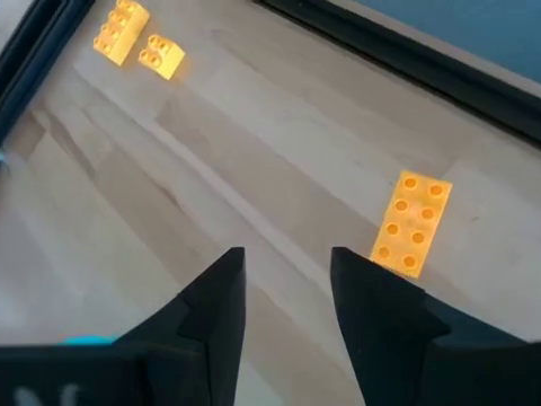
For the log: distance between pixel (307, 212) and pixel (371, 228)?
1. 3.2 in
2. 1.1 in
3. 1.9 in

3

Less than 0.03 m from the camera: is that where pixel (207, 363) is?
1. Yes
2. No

2

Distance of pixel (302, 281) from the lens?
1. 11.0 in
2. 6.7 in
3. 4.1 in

1

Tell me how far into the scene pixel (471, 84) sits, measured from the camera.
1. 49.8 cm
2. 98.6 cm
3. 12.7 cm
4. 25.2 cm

4

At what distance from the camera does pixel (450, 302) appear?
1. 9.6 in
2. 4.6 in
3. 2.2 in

1

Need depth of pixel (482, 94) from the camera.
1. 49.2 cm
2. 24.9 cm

2

